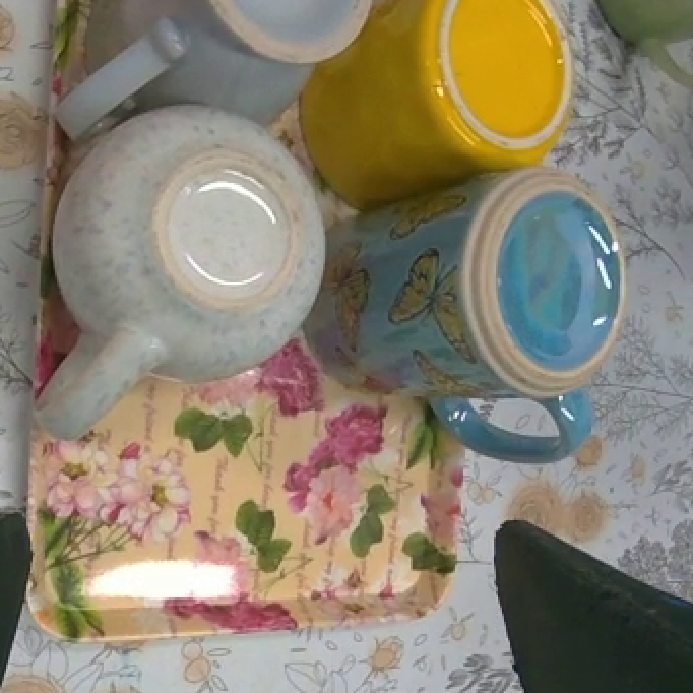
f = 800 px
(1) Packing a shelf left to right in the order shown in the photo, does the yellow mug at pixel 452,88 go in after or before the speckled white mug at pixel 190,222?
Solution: after
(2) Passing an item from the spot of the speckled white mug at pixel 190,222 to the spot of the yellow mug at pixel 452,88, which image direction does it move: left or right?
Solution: right
